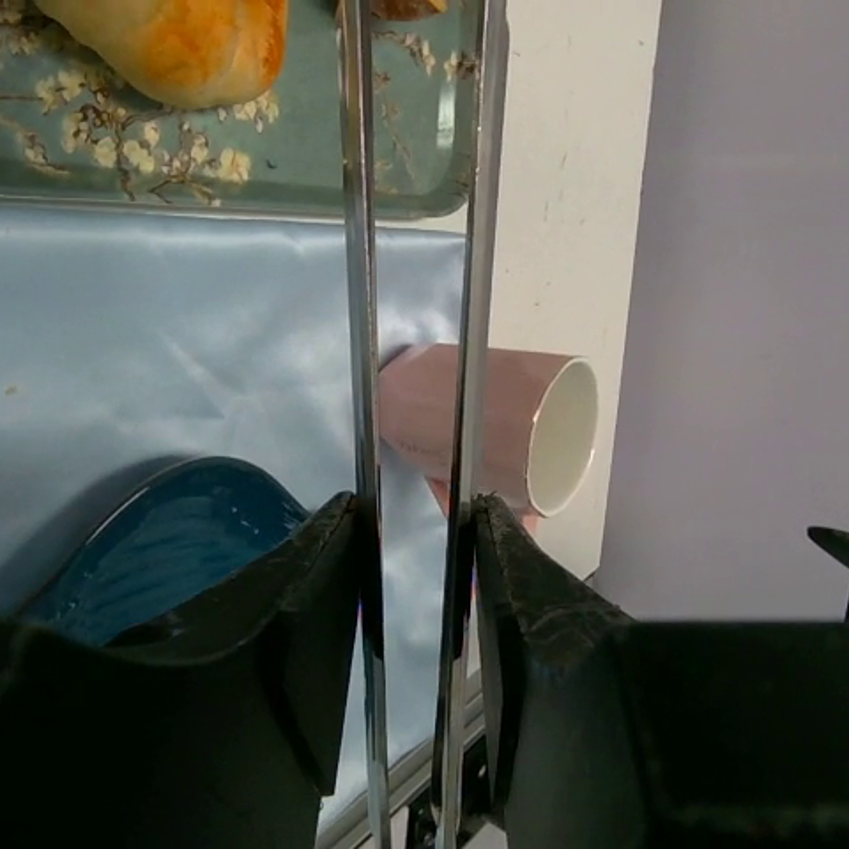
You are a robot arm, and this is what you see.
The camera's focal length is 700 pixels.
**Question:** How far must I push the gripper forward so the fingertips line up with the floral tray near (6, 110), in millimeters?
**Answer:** Around 134 millimeters.

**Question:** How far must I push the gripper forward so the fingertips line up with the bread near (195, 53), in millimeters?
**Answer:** Around 154 millimeters.

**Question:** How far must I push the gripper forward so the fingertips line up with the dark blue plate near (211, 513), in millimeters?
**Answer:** Around 75 millimeters.

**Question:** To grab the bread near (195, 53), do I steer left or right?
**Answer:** Left.

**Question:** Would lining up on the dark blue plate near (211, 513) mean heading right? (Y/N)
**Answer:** N.

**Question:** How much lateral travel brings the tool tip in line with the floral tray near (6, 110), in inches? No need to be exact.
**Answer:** Left by 5 inches.

